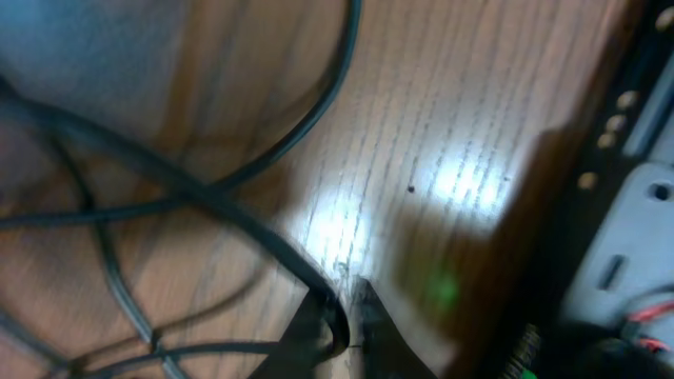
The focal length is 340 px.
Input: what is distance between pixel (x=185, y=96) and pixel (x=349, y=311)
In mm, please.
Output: 107
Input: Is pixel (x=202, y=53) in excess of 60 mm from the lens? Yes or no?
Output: yes
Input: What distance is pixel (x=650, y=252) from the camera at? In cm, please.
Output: 12.0
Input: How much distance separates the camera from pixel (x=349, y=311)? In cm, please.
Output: 14.8
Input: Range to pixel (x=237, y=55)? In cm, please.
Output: 11.7
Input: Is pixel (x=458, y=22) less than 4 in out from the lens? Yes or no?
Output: no
